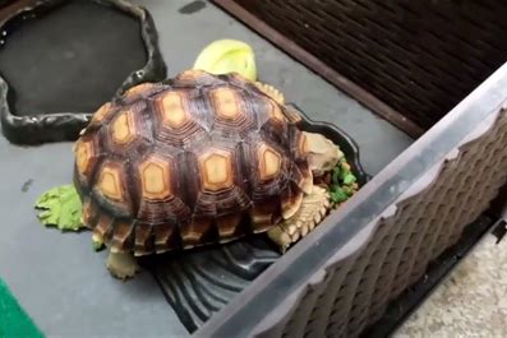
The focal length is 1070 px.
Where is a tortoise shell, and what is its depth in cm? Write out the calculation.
Position in the image: (189, 165)
Opposite edges: (74, 183), (304, 144)
Size in pixels = sqrt((304 - 74)**2 + (183 - 144)**2) = 233 px
True size ~ 19.0 cm
Distance from the camera = focal length * true size / size in pixels = 1070 * 19.0 / 233 = 87.3 cm
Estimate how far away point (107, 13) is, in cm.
112.7
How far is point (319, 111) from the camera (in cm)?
105.1
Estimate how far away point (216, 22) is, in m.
1.14
